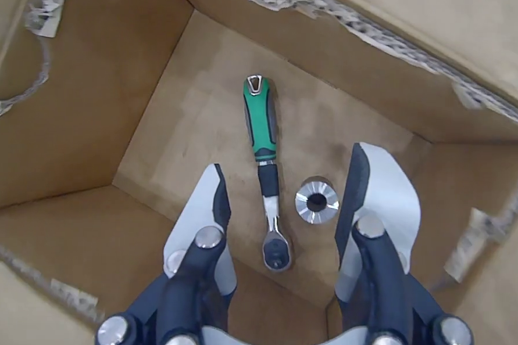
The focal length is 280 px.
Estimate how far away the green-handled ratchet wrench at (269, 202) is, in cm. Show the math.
True size ≈ 20.4 cm
Endpoints: (256, 75), (277, 271)
Apparent size = sqrt((277 - 256)^2 + (271 - 75)^2) = 197 px
Distance from the camera = focal length * true size / apparent size = 280 * 20.4 / 197 = 29.0 cm
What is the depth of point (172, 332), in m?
0.06
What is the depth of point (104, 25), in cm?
20.9
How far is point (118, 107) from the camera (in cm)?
27.4
